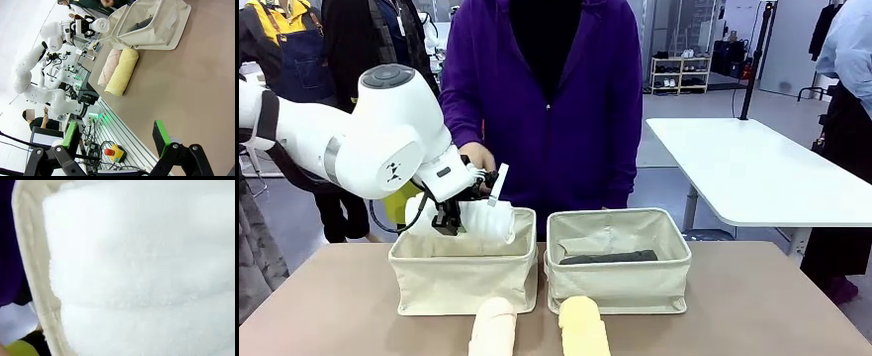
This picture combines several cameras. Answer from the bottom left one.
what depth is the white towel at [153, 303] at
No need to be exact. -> 0.08 metres
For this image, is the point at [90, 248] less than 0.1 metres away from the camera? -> yep
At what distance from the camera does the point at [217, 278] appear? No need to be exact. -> 0.08 metres
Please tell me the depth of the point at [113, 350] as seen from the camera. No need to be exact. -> 0.08 metres
